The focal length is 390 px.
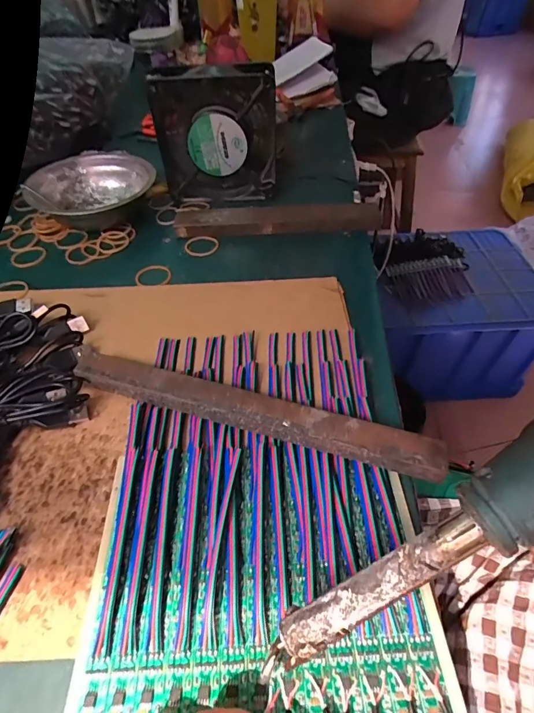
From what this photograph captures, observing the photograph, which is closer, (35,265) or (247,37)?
(35,265)

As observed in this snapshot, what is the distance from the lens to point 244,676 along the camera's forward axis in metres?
0.169

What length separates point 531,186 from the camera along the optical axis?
1.683 m

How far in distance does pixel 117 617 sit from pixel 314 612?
10.1cm

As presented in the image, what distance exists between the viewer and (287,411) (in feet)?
0.768

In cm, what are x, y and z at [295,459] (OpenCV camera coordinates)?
(1.7, 6.2, 23.3)

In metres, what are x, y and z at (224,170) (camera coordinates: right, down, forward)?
(-0.045, -0.198, 0.416)

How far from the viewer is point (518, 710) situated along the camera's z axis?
229mm

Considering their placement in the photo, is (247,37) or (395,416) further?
(247,37)

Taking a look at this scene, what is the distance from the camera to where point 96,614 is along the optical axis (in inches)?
7.30

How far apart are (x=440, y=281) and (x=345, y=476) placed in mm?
926

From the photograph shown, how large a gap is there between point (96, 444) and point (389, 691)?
19.8 cm

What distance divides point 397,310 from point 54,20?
3.214ft

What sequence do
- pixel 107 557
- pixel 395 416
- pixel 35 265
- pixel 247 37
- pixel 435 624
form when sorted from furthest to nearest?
pixel 247 37 > pixel 35 265 > pixel 395 416 > pixel 107 557 > pixel 435 624

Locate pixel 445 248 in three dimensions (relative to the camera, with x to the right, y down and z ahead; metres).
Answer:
(0.486, -0.294, 1.062)

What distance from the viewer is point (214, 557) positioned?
20.1 centimetres

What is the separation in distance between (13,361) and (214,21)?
77.9 cm

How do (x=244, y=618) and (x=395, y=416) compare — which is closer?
(x=244, y=618)

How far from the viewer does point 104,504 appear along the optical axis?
0.221 meters

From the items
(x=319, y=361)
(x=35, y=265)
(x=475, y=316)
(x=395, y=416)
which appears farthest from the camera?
(x=475, y=316)

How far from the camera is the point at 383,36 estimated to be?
0.936 m

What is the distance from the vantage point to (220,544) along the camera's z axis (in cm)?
20.4
